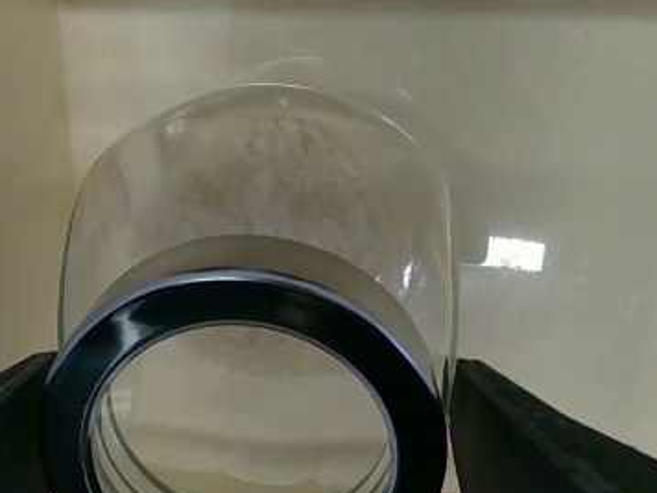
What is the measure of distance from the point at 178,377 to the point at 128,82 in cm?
9.2

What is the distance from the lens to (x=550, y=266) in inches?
8.34

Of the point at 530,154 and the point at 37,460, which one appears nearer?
the point at 37,460

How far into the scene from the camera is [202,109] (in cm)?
20.4

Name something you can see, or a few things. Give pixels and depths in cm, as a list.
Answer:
- wide jar (257, 263): 11.1 cm

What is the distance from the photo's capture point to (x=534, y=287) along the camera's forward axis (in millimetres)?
214

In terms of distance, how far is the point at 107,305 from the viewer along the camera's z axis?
110 mm

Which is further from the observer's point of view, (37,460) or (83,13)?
(83,13)

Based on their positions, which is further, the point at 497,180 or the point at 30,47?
the point at 497,180

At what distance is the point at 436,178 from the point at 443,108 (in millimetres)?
19

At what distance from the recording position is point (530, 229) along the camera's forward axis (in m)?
0.209

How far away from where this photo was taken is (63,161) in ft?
0.687

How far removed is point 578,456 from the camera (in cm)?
9.1

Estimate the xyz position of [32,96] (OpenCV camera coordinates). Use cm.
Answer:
(-7.8, -3.9, 18.8)

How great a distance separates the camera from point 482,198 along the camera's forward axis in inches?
8.19

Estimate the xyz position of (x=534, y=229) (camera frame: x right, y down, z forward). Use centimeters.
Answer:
(5.8, -0.4, 20.9)

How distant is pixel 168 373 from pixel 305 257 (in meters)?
0.125

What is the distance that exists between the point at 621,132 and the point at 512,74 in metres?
0.033
